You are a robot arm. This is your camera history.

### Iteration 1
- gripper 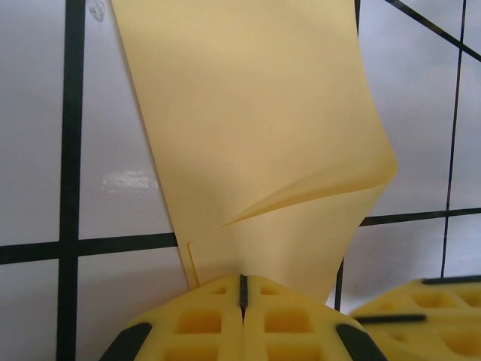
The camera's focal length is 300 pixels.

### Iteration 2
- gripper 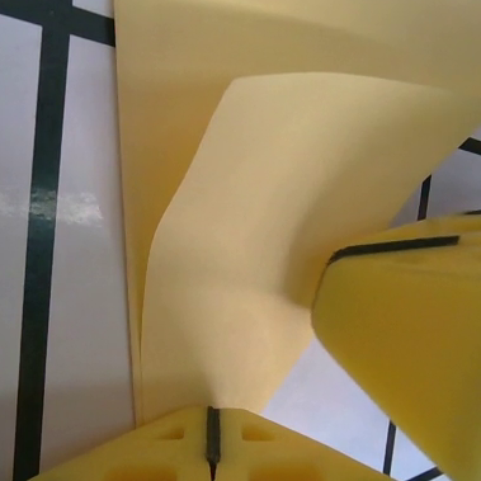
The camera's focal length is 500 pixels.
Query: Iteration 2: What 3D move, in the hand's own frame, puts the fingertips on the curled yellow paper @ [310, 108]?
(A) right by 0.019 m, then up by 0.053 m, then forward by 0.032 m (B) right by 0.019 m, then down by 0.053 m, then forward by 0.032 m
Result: A
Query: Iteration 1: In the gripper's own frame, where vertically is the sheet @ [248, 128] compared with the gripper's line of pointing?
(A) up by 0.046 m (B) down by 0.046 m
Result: A
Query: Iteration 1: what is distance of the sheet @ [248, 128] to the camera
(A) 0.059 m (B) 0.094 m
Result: B
